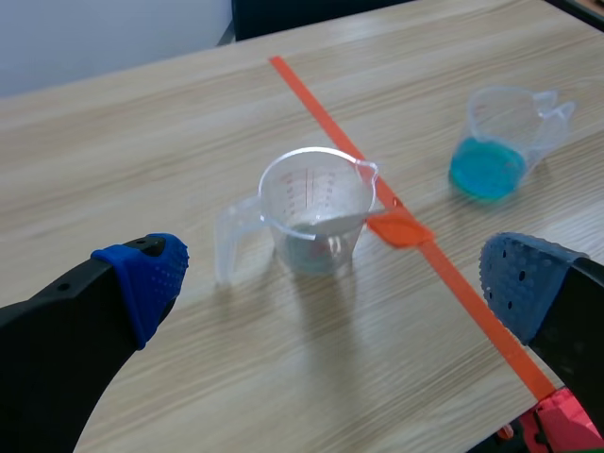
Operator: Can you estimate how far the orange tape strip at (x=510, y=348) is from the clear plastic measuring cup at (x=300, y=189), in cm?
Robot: 23.0
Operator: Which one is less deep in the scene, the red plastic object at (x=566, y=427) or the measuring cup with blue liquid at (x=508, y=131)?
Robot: red plastic object
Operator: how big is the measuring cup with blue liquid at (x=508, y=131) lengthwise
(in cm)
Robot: 11.5
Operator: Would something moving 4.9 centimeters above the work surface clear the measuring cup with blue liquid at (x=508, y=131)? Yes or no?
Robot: no
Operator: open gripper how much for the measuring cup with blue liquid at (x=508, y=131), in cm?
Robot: 7.9
